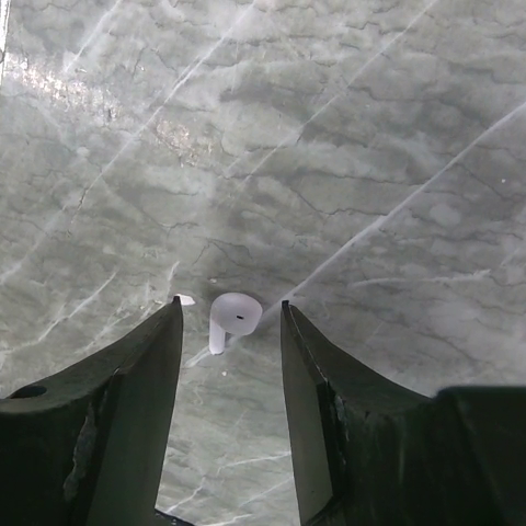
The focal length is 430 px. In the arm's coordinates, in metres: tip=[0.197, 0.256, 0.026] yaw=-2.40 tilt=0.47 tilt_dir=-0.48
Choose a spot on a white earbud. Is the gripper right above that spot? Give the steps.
White earbud: pixel (235, 312)
Spot straight below the gripper: (237, 293)
Offset right in the image: about -0.001 m
Offset up in the image: about -0.009 m
Image right, in the arm's axes = (cos(yaw), sin(yaw)) = (cos(-2.40), sin(-2.40)) = (-0.737, -0.675)
Image up, in the arm's axes = (-sin(yaw), cos(yaw)) = (0.675, -0.737)
Move = offset right * image right + offset up * image up = -0.001 * (-0.737, -0.675) + (-0.009) * (0.675, -0.737) = (-0.005, 0.007) m
Goal = tip + move = (0.197, 0.256) + (-0.005, 0.007) = (0.192, 0.263) m
Length of the move = sqrt((-0.005)^2 + 0.007^2) = 0.009 m
Lined up (within 0.02 m)? 0.009 < 0.02, so yes
